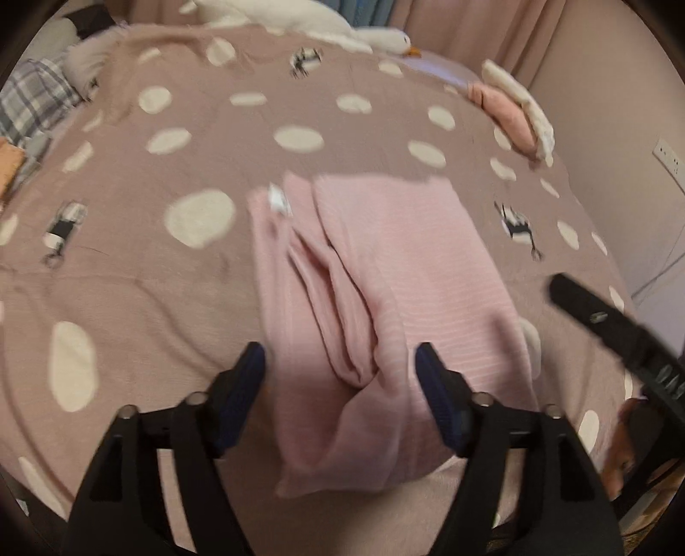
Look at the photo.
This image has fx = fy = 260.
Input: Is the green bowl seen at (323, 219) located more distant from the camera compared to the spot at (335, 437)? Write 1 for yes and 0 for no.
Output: The camera can't see the green bowl from here.
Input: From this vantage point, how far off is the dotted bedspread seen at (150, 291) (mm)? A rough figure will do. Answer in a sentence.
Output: The camera is 159 mm from the dotted bedspread seen at (150, 291).
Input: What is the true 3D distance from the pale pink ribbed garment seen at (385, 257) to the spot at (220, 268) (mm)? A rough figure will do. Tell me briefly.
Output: That's roughly 127 mm.
